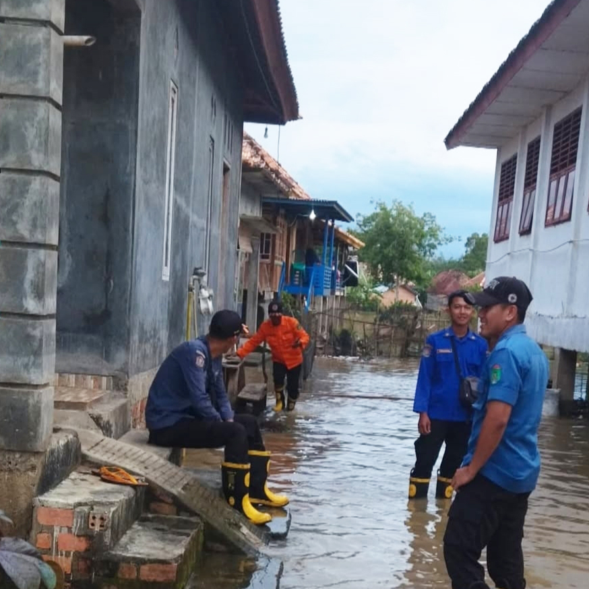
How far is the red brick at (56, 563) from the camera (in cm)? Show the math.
Edges: (42, 553), (70, 565)
Physical size ≈ 15.6 cm
Size in pixels = √((70 - 42)² + (565 - 553)²) = 30 px
Focal length ≈ 890 px
Depth = focal length · physical size / size in pixels = 890 · 15.6 / 30 = 462.8 cm
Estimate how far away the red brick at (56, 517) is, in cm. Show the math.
Edges: (33, 516), (73, 519)
Physical size ≈ 20.2 cm
Size in pixels = √((73 - 33)² + (519 - 516)²) = 40 px
Depth = focal length · physical size / size in pixels = 890 · 20.2 / 40 = 449.4 cm
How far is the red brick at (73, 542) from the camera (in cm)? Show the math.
Edges: (57, 542), (89, 543)
Physical size ≈ 16.6 cm
Size in pixels = √((89 - 57)² + (543 - 542)²) = 32 px
Depth = focal length · physical size / size in pixels = 890 · 16.6 / 32 = 461.7 cm
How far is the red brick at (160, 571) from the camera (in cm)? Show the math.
Edges: (139, 573), (176, 573)
Physical size ≈ 18.7 cm
Size in pixels = 176 - 139 = 37 px
Depth = focal length · physical size / size in pixels = 890 · 18.7 / 37 = 449.8 cm
